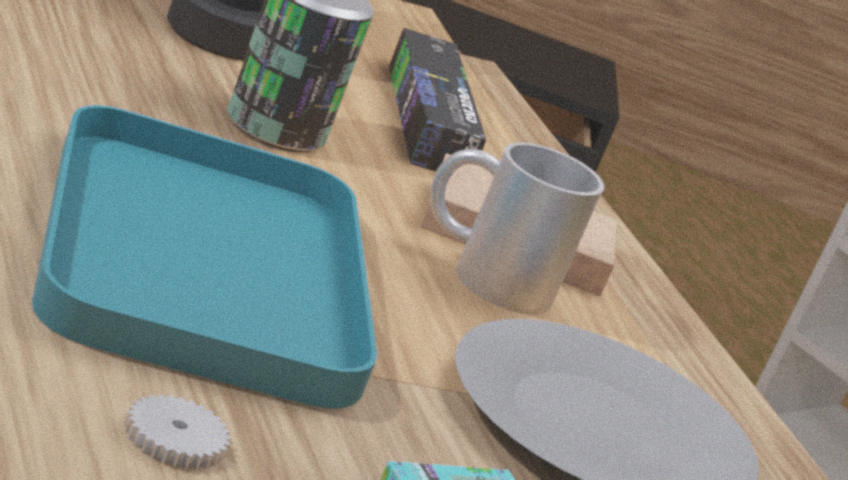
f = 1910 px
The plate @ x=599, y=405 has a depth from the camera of 45.0 inches.
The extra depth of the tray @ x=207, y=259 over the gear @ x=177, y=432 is 7.5 inches.
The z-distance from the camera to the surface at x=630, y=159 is 172.4 inches.
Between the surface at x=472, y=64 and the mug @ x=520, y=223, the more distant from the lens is the surface at x=472, y=64.
